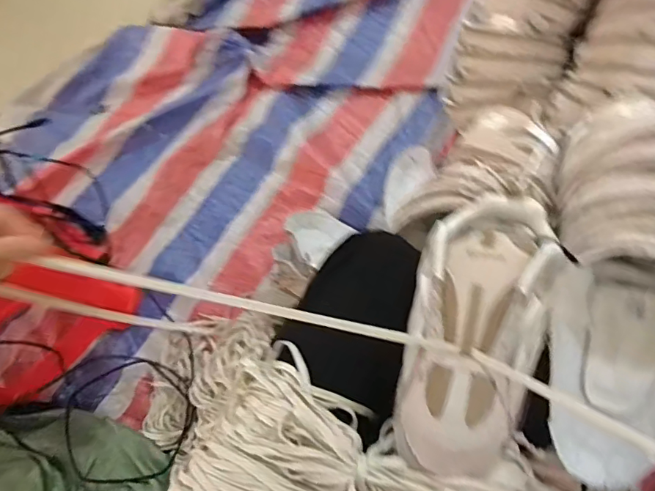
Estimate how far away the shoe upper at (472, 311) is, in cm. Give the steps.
Edges: (509, 197), (440, 474)
Physical size ≈ 26.5 cm
Size in pixels = √((509 − 440)² + (474 − 197)²) = 285 px
Focal length ≈ 490 px
Depth = focal length × physical size ÷ size in pixels = 490 × 26.5 ÷ 285 = 45.6 cm
